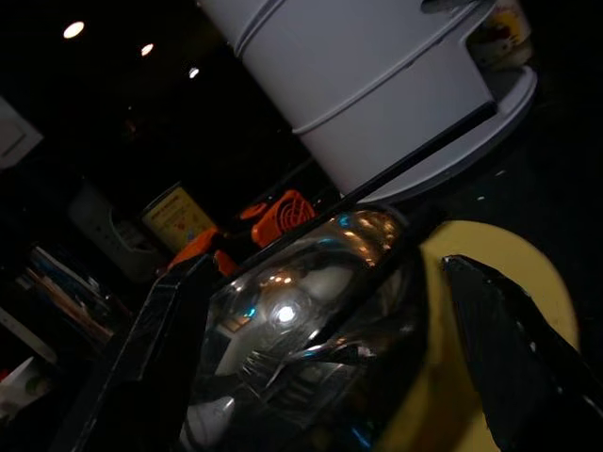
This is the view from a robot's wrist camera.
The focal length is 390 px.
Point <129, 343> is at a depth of 0.070 meters.
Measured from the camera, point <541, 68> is 0.418 meters away.
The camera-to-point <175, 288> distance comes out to 0.081 meters.
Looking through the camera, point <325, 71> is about 0.332 meters away.
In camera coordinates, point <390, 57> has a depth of 0.315 meters.
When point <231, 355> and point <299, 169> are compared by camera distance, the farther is point <299, 169>.
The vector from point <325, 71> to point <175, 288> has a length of 0.293 meters.
